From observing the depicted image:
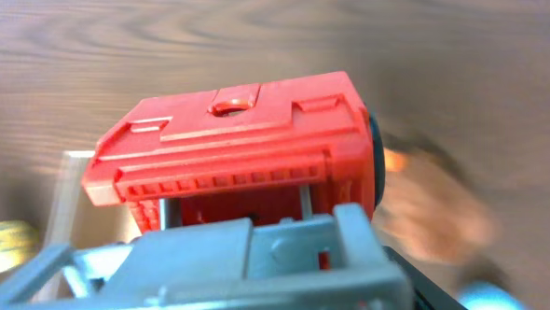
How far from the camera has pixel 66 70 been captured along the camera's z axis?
48.0cm

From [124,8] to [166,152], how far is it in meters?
0.51

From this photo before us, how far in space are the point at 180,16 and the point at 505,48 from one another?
0.45 meters

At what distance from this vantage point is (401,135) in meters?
0.38

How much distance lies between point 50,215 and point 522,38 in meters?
0.68

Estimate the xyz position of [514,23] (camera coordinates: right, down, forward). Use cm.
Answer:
(30.4, -16.6, 38.3)

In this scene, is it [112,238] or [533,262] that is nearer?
[533,262]

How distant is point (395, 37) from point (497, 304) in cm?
32.7

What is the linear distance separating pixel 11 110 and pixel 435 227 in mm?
624

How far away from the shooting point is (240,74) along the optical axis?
1.408ft

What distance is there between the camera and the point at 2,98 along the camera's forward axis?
0.49m

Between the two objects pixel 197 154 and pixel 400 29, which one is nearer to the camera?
pixel 197 154

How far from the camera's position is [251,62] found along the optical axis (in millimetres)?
430

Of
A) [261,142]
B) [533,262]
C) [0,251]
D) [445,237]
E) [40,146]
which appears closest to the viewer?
[261,142]

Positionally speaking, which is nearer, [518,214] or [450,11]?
[518,214]

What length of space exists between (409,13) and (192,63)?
31.0 centimetres

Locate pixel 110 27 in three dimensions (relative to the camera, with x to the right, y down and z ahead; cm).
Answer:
(-26.3, -20.3, 48.2)

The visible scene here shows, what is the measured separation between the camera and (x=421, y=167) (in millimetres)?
365

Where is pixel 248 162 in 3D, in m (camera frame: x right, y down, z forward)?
(-0.007, 0.002, 0.079)

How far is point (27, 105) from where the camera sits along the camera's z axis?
1.569ft

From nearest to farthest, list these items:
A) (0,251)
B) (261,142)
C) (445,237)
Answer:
(261,142) → (445,237) → (0,251)

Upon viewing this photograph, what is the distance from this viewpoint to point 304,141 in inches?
3.15

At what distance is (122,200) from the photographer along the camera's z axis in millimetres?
83
